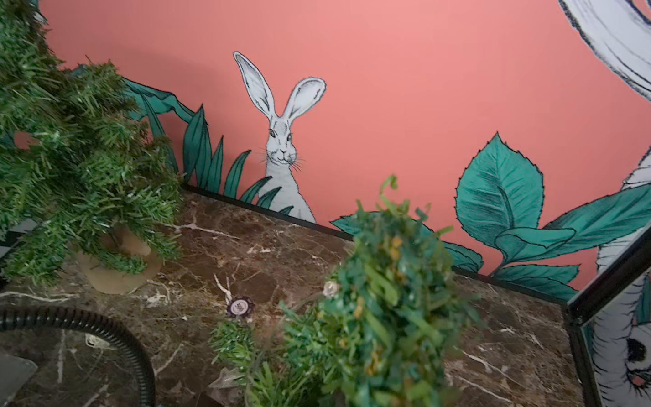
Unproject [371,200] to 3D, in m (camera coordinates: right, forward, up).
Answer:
(0.099, 0.631, 0.003)

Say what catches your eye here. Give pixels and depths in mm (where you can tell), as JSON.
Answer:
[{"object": "string light", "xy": [330, 288]}, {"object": "poker chip", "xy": [239, 307], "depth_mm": 522}]

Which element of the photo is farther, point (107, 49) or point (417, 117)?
point (107, 49)

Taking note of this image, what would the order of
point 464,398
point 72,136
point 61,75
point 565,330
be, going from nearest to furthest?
point 72,136, point 61,75, point 464,398, point 565,330

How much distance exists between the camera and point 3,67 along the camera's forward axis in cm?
34.2

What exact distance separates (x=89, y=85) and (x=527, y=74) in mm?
559

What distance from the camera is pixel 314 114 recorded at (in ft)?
1.877

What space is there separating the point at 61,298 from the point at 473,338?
675 mm

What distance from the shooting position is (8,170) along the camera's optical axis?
14.95 inches

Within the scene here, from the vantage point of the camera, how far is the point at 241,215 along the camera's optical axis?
0.682m

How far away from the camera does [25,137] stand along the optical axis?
1.278 ft

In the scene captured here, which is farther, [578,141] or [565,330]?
[565,330]

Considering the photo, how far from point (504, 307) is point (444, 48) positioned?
0.442 meters

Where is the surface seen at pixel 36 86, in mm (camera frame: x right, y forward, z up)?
(-295, 357, 111)

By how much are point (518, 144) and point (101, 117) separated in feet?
1.919

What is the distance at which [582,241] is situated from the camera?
0.513 meters

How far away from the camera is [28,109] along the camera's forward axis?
338 mm

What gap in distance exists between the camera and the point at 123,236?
0.506 m
